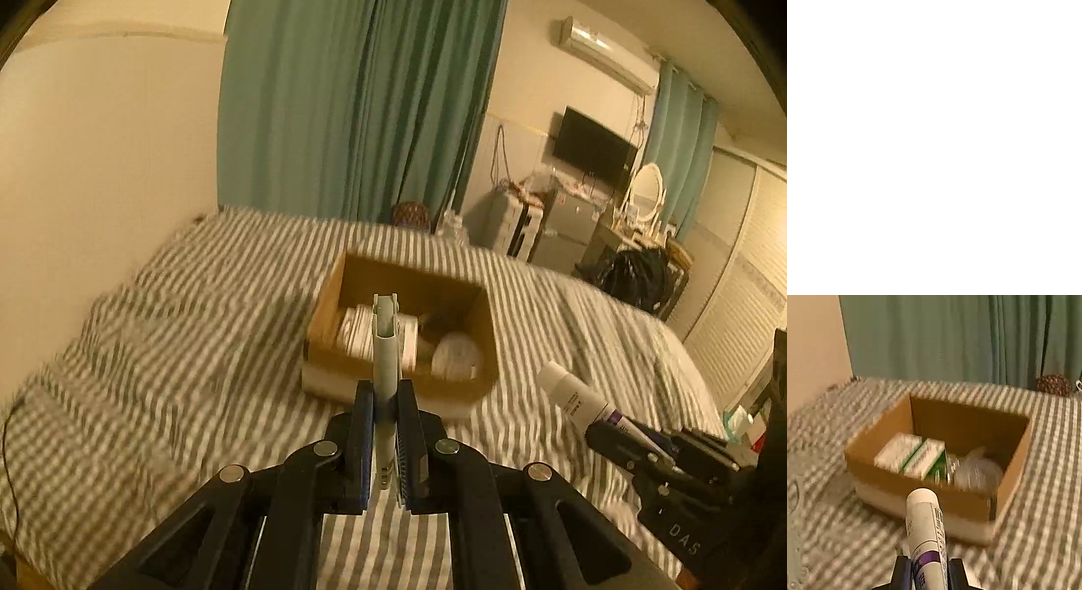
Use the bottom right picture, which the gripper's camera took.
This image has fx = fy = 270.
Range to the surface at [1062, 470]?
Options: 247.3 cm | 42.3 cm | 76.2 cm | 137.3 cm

42.3 cm

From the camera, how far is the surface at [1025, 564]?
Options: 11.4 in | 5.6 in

11.4 in

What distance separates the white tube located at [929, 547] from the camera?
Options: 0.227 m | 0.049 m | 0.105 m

0.105 m

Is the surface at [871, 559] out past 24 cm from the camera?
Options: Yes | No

Yes

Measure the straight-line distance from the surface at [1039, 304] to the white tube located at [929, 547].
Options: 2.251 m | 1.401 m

2.251 m

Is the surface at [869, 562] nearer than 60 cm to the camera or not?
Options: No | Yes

Yes

